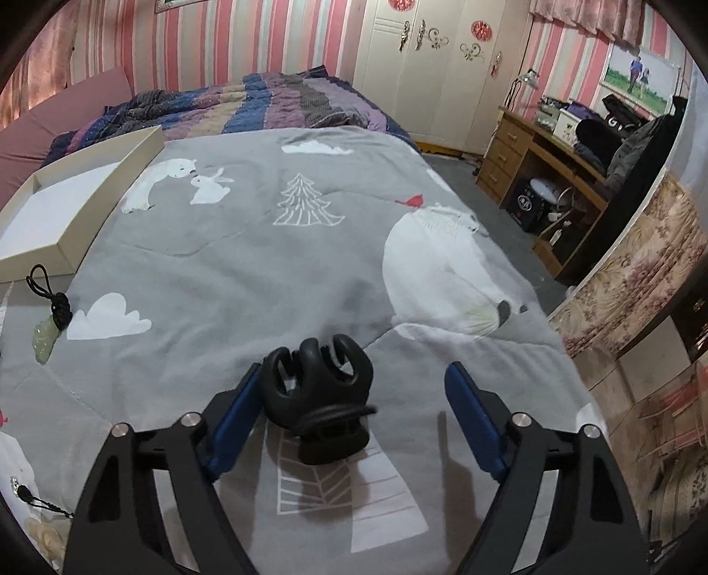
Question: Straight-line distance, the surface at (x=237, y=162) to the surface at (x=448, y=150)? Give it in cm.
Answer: 264.8

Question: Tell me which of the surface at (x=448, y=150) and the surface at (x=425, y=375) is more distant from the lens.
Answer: surface at (x=448, y=150)

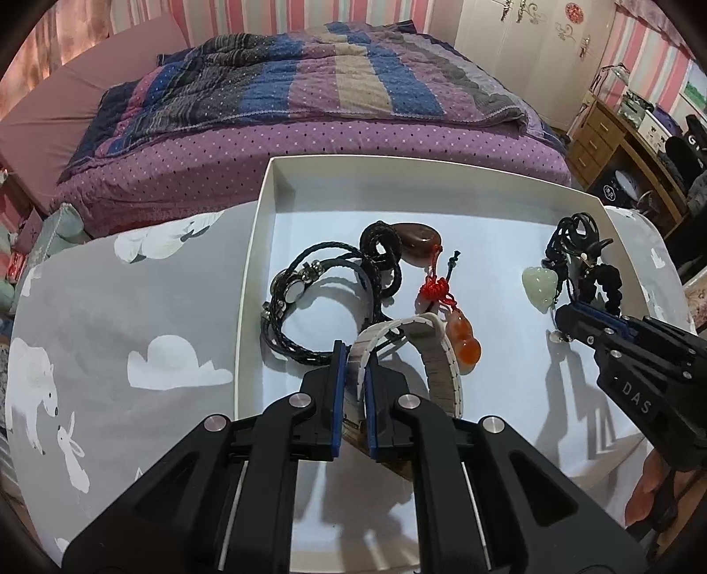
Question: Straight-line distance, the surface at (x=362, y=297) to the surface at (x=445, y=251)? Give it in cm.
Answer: 6.9

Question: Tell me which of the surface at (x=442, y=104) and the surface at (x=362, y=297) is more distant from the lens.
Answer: surface at (x=442, y=104)

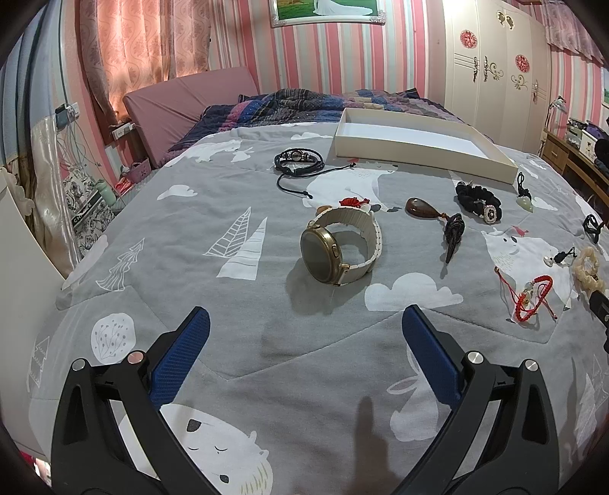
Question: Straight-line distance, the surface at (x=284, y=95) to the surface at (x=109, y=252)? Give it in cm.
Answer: 193.4

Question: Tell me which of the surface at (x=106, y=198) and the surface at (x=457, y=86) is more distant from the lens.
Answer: surface at (x=457, y=86)

